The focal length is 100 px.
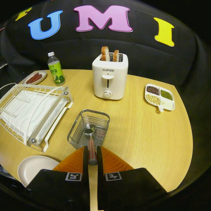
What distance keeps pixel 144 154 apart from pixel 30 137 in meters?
0.307

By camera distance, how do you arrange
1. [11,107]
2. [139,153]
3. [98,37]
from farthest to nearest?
[98,37]
[11,107]
[139,153]

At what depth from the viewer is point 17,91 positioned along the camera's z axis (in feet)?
1.297

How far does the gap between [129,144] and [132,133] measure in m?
0.040

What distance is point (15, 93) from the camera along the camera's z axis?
1.272 ft

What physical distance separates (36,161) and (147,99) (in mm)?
468

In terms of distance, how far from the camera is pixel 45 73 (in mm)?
534

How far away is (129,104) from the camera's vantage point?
14.16 inches

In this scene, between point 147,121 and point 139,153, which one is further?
point 147,121

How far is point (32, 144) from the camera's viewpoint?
185 millimetres

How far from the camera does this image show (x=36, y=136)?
189 millimetres

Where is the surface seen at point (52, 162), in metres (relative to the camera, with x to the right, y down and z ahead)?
(-0.136, 0.175, 0.186)

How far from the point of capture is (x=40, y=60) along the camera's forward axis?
584 mm

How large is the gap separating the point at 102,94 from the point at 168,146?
0.318 metres

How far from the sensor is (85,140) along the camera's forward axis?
0.253 meters

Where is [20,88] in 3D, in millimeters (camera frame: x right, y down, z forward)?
(-514, -132, 410)

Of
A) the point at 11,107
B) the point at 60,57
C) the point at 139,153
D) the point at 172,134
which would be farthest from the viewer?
the point at 60,57

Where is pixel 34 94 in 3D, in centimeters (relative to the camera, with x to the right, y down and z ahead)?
(-35.7, -6.8, 38.6)

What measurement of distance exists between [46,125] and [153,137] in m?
0.345

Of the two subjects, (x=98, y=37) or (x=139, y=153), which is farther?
(x=98, y=37)

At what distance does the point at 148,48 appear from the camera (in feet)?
1.483

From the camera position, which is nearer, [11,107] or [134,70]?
[11,107]

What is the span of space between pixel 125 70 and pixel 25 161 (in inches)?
17.88
